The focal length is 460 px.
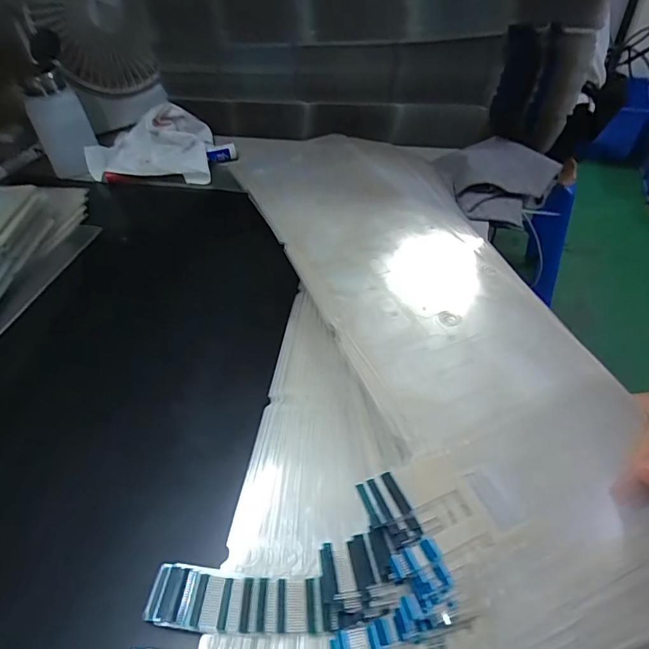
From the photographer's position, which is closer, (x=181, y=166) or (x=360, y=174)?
(x=360, y=174)

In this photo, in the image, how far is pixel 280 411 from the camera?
0.27 metres

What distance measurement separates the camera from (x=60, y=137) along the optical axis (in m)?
0.48

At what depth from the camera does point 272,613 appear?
7.63 inches

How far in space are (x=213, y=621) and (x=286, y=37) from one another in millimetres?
491

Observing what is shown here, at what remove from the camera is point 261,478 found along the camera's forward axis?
24.8 centimetres

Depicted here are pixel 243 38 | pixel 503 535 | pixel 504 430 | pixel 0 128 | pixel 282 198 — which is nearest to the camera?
pixel 503 535

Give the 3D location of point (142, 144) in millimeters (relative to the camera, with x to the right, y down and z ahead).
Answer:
(-201, -199, 506)

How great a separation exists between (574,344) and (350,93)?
346mm

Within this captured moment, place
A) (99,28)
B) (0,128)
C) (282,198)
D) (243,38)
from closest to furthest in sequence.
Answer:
1. (282,198)
2. (243,38)
3. (99,28)
4. (0,128)

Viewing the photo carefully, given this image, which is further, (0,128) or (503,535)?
(0,128)

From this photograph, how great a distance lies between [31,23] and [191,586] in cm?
57.5

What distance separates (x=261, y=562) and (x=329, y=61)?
0.45 m

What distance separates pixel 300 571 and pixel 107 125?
1.888 feet

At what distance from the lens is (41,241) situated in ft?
1.32

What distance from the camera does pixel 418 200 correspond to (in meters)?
0.40

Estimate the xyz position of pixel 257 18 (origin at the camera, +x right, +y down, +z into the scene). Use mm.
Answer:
(-66, -299, 447)

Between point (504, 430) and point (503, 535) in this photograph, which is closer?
point (503, 535)

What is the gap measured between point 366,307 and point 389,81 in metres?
0.29

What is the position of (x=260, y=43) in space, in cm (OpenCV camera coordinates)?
(-6.5, -28.4, 46.2)

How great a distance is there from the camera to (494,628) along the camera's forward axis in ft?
0.57

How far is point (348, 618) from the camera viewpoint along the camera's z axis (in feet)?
0.61

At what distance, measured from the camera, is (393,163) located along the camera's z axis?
45.7cm
